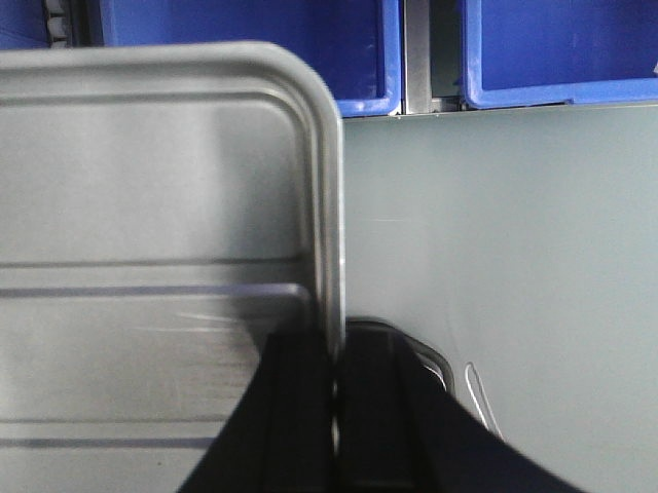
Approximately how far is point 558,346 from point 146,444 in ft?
2.957

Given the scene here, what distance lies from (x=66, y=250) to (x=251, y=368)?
0.055 metres

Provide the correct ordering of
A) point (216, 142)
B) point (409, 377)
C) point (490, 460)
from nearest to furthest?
point (490, 460) → point (409, 377) → point (216, 142)

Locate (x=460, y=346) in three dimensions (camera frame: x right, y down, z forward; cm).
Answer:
(23.4, 21.0, 91.1)

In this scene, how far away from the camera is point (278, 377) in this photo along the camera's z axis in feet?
0.311

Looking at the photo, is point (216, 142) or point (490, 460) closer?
point (490, 460)

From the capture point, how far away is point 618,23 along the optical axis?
0.761 meters

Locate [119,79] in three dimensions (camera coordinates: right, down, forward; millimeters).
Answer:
(-46, -33, 113)

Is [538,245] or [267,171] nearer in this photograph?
[267,171]

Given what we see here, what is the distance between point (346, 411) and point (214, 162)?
0.065 meters

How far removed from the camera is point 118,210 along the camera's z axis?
125 millimetres

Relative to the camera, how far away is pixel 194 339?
13.3cm

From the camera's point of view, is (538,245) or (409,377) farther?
(538,245)

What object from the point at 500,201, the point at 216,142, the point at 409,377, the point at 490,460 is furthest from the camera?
the point at 500,201

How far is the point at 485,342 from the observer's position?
0.908m

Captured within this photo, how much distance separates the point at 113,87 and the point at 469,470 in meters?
0.103

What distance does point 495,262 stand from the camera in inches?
35.43

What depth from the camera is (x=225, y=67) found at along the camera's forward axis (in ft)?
0.359

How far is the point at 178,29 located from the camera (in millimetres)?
762

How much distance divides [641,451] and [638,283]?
0.995 feet

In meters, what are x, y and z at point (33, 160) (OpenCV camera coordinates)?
(-0.071, -0.016, 0.123)

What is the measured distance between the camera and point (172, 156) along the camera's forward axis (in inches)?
4.73

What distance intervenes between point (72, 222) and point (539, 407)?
0.952 m
